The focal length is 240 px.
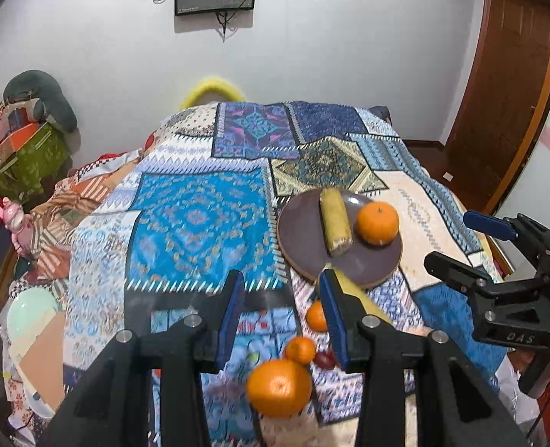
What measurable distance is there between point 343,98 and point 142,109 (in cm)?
125.6

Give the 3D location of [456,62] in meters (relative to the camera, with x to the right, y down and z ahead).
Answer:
(1.525, -1.354, 1.204)

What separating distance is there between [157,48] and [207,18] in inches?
11.89

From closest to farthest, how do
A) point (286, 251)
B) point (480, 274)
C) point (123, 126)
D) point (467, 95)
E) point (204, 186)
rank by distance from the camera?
1. point (480, 274)
2. point (286, 251)
3. point (204, 186)
4. point (123, 126)
5. point (467, 95)

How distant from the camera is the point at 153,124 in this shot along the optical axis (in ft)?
3.871

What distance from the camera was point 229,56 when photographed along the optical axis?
1.026 meters

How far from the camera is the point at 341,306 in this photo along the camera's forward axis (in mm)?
86

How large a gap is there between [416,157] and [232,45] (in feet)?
5.431

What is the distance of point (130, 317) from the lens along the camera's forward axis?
245 millimetres

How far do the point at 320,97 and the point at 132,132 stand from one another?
1185 mm

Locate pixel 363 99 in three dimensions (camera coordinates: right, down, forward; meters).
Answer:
(0.603, -0.853, 1.394)

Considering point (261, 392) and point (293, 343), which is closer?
point (261, 392)

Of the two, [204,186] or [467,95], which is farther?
[467,95]

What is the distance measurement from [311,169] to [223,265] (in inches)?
10.84

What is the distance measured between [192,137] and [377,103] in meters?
1.482

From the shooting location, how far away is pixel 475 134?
1378mm

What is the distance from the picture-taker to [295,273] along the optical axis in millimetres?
307

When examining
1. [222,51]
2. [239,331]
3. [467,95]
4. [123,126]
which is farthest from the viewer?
[467,95]

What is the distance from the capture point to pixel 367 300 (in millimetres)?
246

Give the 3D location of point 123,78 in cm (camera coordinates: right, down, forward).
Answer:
(-83.7, -77.2, 91.5)

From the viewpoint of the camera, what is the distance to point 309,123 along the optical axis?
59.8 cm

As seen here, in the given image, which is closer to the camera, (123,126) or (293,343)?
(293,343)

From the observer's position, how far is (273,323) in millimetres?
260
